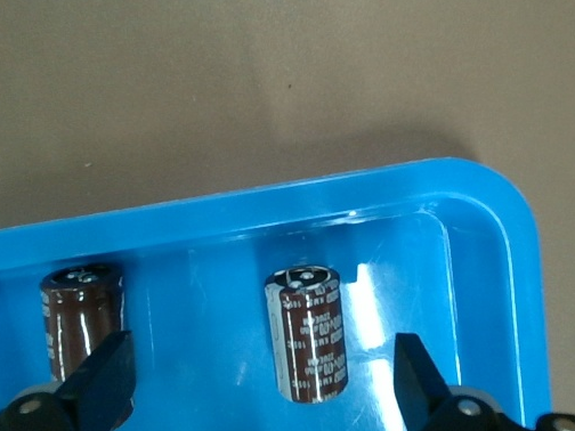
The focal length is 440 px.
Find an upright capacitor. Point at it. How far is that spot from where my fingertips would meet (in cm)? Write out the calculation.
Where the fingertips would meet: at (264, 356), depth ≈ 16.4 cm
Upright capacitor: at (310, 334), depth ≈ 16.4 cm
Ahead = object depth - fingertip depth = 16.4 - 16.4 = 0.0 cm
Right of the fingertips ≈ 1.7 cm
Down from the fingertips ≈ -0.8 cm
Distance = √(ahead² + right² + down²) = √(0.0² + 1.7² + (-0.8)²) = 1.9 cm
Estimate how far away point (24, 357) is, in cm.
19.3
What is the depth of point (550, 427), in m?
0.096
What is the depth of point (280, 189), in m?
0.156
